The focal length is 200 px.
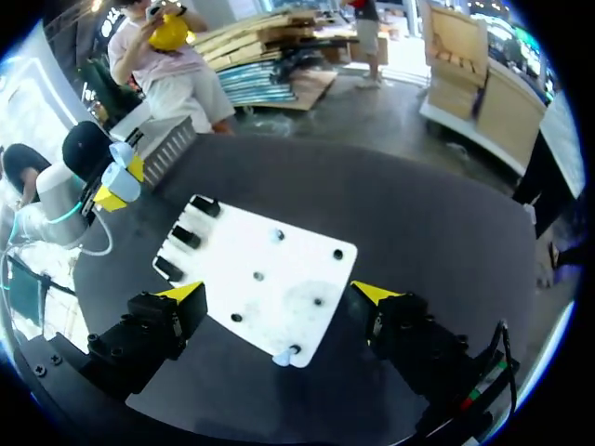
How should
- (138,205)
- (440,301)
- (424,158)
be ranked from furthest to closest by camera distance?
(424,158)
(138,205)
(440,301)

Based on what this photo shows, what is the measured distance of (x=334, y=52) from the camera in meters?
1.878

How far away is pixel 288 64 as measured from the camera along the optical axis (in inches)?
58.50

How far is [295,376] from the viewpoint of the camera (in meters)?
0.169

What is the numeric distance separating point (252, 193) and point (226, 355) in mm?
247

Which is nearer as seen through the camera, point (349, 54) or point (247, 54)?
point (247, 54)

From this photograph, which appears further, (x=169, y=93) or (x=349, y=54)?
(x=349, y=54)

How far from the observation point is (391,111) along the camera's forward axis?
1.367 m

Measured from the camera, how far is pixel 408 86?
5.071 feet

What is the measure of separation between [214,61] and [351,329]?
2027 mm

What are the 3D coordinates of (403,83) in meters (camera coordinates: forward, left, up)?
(1.609, -1.395, 1.584)

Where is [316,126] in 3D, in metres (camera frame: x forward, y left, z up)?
(1.473, -0.249, 0.733)

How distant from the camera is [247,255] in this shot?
0.841 ft

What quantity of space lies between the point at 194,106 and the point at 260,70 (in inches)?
36.49

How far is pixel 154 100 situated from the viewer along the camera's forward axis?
2.145 feet

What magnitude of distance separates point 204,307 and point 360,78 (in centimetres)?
261.1

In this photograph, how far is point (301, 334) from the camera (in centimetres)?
19.0
